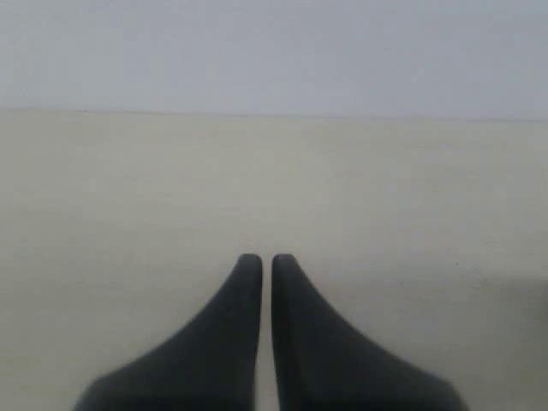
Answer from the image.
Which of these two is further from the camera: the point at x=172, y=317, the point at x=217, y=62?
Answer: the point at x=217, y=62
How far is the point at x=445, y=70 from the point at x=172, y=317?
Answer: roughly 50.6 centimeters
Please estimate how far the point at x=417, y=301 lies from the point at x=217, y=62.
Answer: roughly 43.1 centimeters
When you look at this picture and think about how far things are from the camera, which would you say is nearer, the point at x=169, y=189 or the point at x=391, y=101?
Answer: the point at x=169, y=189
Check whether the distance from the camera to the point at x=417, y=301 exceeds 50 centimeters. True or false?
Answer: false
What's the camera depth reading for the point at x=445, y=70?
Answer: roughly 61.2 centimeters
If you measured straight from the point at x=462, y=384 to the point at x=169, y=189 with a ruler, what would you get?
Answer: roughly 35.2 centimeters
